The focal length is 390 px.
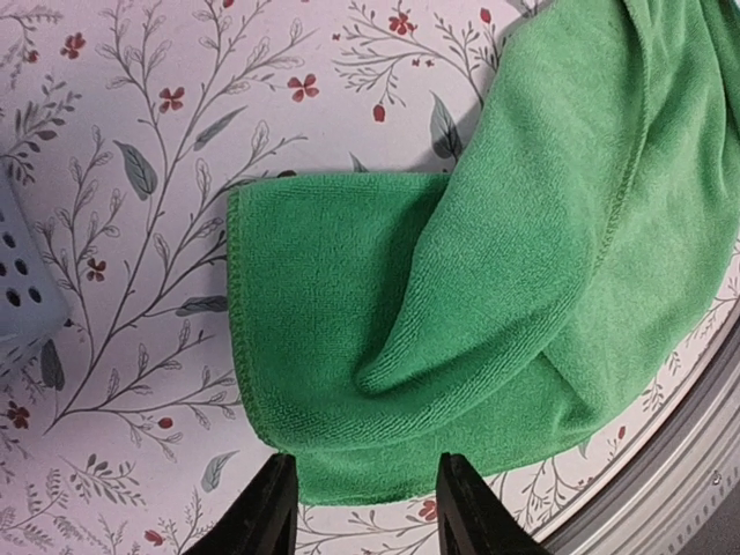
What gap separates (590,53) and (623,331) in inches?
5.93

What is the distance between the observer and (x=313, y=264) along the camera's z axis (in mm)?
157

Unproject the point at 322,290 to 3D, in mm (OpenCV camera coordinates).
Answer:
(-18, 7, 158)

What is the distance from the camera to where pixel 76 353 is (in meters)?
0.157

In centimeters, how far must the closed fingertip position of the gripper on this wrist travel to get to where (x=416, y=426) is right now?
4.9

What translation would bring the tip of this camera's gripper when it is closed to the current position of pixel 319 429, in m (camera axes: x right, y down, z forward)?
(-0.017, 0.005, 0.041)

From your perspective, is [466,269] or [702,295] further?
[702,295]

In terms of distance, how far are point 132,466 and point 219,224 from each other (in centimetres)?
13.4

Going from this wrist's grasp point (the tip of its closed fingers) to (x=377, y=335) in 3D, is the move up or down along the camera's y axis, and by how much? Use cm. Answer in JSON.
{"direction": "up", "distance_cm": 2.5}

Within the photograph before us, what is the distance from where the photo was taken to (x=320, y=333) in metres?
0.159

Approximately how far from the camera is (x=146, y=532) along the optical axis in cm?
16.4

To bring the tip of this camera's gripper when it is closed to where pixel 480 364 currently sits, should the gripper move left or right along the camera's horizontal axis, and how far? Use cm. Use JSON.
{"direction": "right", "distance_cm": 4.4}

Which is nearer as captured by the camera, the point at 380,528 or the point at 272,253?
the point at 272,253

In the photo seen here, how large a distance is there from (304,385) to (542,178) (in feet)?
0.416

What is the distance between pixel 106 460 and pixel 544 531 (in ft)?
0.832

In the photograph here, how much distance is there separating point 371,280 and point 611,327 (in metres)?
0.131

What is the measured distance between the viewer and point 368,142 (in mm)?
166

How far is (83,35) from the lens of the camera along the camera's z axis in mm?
147

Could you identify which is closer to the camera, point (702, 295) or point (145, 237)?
point (145, 237)

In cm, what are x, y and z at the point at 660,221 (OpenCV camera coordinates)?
(17.0, -2.9, 18.3)

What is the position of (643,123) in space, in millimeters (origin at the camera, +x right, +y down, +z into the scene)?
(143, -77, 159)

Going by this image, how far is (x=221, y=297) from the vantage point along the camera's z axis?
163 mm

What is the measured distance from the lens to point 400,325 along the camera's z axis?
0.477 ft

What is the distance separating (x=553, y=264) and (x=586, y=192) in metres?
0.042

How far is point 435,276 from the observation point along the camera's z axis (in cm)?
14.5
